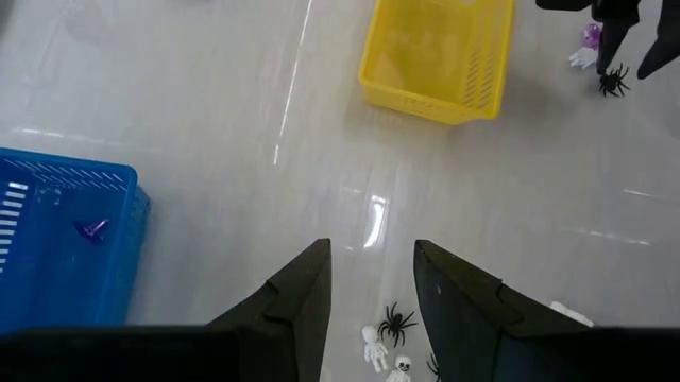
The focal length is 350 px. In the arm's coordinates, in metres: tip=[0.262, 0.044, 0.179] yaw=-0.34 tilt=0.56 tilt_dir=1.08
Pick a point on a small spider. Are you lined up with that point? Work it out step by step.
Small spider: at (393, 324)
Spot straight below the gripper: (335, 261)
Offset right in the image ≈ 0.049 m
Offset up in the image ≈ -0.051 m
Image right, in the arm's axes = (cos(yaw), sin(yaw)) = (cos(-0.34), sin(-0.34)) = (0.943, -0.333)
Image up, in the arm's axes = (-sin(yaw), cos(yaw)) = (0.333, 0.943)
Move = offset right · image right + offset up · image up = 0.049 · (0.943, -0.333) + (-0.051) · (0.333, 0.943) = (0.029, -0.064) m
Goal = tip + move = (0.262, 0.044) + (0.029, -0.064) = (0.291, -0.020) m
Distance to move = √(0.029² + (-0.064)²) = 0.070 m
Lined up (within 0.02 m)? 0.070 ≥ 0.02, so no
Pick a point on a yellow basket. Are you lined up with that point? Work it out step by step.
Yellow basket: at (438, 41)
Spot straight below the gripper: (335, 261)
Offset right in the image ≈ 0.099 m
Offset up in the image ≈ 0.209 m
Image right, in the arm's axes = (cos(yaw), sin(yaw)) = (cos(-0.34), sin(-0.34)) = (0.943, -0.333)
Image up, in the arm's axes = (-sin(yaw), cos(yaw)) = (0.333, 0.943)
Move = offset right · image right + offset up · image up = 0.099 · (0.943, -0.333) + 0.209 · (0.333, 0.943) = (0.163, 0.164) m
Goal = tip + move = (0.262, 0.044) + (0.163, 0.164) = (0.425, 0.208) m
Distance to move = √(0.163² + 0.164²) = 0.231 m
Lined up (within 0.02 m)? 0.231 ≥ 0.02, so no
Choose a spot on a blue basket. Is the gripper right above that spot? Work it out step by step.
Blue basket: at (67, 275)
Spot straight below the gripper: (335, 261)
Offset right in the image ≈ -0.207 m
Offset up in the image ≈ -0.011 m
Image right, in the arm's axes = (cos(yaw), sin(yaw)) = (cos(-0.34), sin(-0.34)) = (0.943, -0.333)
Image up, in the arm's axes = (-sin(yaw), cos(yaw)) = (0.333, 0.943)
Move = offset right · image right + offset up · image up = -0.207 · (0.943, -0.333) + (-0.011) · (0.333, 0.943) = (-0.199, 0.059) m
Goal = tip + move = (0.262, 0.044) + (-0.199, 0.059) = (0.063, 0.103) m
Distance to move = √((-0.199)² + 0.059²) = 0.208 m
Lined up (within 0.02 m)? 0.208 ≥ 0.02, so no
